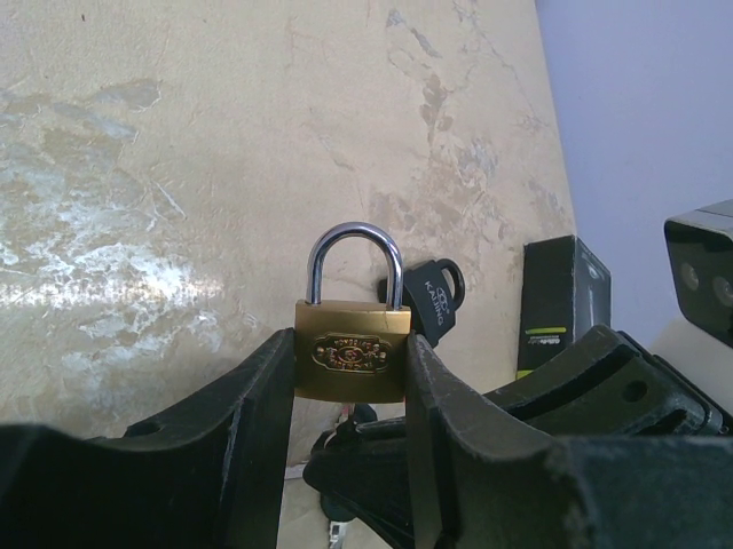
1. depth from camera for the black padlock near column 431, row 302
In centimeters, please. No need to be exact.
Around 30 cm.
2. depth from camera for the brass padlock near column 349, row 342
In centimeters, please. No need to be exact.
Around 14 cm.
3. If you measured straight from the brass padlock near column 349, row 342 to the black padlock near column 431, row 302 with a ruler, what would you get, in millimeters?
Around 168 mm.
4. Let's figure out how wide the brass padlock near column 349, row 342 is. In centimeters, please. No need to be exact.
Around 4 cm.
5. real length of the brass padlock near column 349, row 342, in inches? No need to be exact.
Around 2 in.
